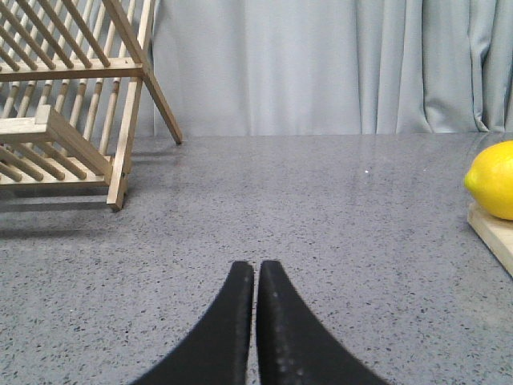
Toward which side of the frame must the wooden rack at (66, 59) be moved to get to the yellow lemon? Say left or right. right
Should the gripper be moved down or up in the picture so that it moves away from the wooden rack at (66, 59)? down
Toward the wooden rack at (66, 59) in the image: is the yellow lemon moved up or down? up
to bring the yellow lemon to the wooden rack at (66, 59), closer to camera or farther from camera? farther
